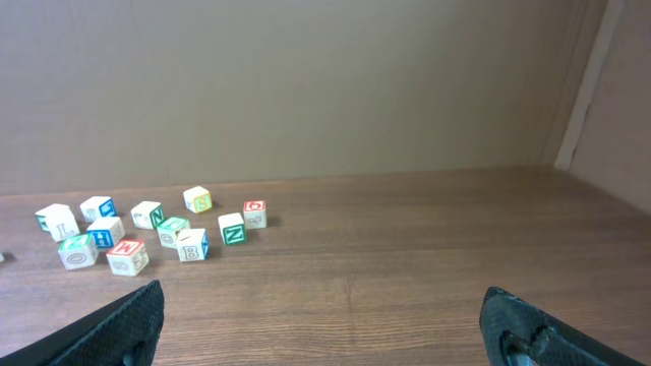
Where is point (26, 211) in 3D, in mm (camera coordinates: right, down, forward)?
(-487, 49, 539)

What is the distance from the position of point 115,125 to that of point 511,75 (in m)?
0.703

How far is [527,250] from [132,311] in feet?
1.517

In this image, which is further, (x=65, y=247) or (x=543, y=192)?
(x=543, y=192)

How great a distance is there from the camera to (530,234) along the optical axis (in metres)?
0.452

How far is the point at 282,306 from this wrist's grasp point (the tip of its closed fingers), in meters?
0.269

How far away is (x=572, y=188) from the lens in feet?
1.888

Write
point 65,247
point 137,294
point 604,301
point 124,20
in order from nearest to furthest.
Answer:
point 137,294, point 604,301, point 65,247, point 124,20

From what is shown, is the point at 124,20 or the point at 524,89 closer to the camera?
the point at 124,20

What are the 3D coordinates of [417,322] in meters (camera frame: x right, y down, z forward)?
(0.093, 0.137, 0.321)

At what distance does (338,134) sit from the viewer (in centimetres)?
60.8

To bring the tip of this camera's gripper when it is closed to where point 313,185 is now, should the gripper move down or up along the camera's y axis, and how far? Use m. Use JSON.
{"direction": "up", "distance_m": 0.029}

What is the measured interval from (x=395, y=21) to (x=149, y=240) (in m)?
0.504

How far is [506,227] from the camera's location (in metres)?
0.469

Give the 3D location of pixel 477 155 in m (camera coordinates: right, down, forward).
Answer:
(0.308, -0.054, 0.651)

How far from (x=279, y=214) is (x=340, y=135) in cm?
19.2

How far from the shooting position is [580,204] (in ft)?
1.715

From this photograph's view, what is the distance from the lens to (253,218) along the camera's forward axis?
47.3cm

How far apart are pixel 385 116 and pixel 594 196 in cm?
37.5

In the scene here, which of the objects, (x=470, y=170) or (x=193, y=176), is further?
(x=470, y=170)

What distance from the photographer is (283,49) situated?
0.538m

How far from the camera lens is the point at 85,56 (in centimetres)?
51.5

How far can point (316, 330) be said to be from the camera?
0.314 m

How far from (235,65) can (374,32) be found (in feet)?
0.772

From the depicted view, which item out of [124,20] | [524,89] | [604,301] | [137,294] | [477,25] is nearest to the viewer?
[137,294]

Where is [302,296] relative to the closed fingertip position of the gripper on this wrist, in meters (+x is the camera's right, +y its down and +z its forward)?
(-0.021, 0.089, 0.262)

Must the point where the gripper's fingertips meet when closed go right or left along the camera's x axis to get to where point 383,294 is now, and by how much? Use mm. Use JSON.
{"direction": "right", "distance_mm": 67}
